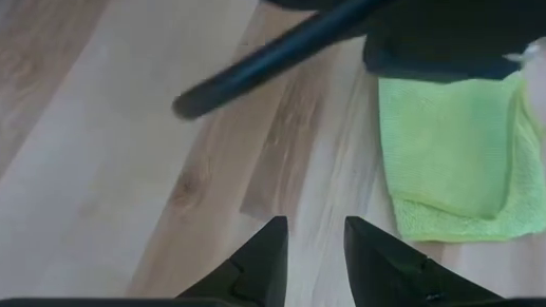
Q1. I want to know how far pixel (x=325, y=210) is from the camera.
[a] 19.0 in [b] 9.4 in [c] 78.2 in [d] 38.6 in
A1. [b] 9.4 in

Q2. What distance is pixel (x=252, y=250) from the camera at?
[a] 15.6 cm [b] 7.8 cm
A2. [b] 7.8 cm

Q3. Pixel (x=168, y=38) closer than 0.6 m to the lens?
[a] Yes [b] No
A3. [a] Yes

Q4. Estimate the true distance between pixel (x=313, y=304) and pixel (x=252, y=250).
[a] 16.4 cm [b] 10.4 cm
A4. [a] 16.4 cm

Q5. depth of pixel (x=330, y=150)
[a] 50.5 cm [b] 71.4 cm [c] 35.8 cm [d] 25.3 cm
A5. [d] 25.3 cm

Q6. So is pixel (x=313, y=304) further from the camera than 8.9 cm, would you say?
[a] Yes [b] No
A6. [a] Yes

